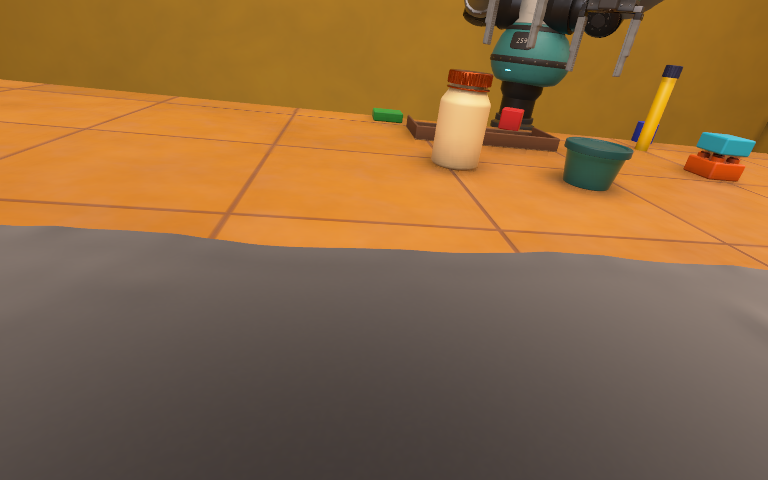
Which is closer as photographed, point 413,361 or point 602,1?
point 413,361

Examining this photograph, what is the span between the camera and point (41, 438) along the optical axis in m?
0.130

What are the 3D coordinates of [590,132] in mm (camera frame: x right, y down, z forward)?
(1353, -705, 2555)

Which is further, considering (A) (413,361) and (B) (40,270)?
(B) (40,270)

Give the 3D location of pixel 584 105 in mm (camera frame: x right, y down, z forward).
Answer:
(1271, -852, 2470)

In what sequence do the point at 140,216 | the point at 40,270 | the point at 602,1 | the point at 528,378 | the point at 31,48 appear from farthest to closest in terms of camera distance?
the point at 31,48, the point at 602,1, the point at 140,216, the point at 40,270, the point at 528,378

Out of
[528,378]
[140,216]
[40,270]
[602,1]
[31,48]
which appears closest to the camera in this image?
[528,378]

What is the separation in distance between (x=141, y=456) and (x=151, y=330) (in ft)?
0.214

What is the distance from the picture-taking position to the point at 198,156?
1.377 feet

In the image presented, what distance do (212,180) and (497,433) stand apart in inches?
12.57

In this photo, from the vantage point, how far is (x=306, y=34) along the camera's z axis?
2.152 m

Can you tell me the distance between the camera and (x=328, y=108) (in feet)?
7.678

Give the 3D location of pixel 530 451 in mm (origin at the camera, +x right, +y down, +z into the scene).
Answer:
(54, 79, 145)

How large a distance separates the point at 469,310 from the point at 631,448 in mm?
94

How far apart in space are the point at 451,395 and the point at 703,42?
10.397 ft

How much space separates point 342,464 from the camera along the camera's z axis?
0.435 ft

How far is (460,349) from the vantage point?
19.1 cm

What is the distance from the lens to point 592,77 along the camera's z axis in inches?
94.31

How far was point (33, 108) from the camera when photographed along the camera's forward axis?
0.529 m

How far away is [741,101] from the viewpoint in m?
2.550

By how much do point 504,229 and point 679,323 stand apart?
13.7cm

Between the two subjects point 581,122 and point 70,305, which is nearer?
point 70,305

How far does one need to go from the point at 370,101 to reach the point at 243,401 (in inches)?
93.25
